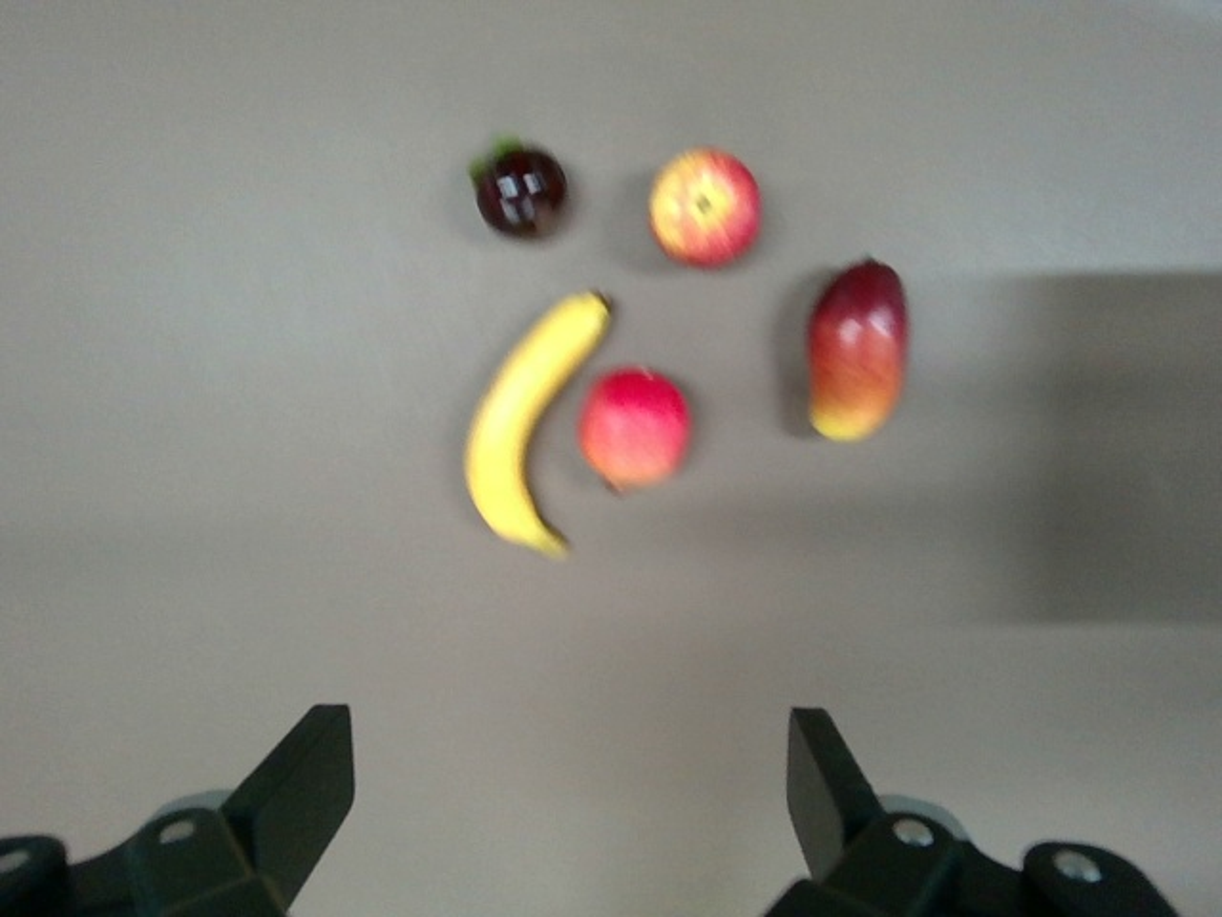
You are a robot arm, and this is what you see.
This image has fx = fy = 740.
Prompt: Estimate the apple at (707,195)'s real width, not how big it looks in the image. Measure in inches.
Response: 2.7 inches

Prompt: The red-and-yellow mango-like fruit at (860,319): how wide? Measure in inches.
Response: 2.5 inches

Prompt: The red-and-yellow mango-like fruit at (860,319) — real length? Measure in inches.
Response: 4.7 inches

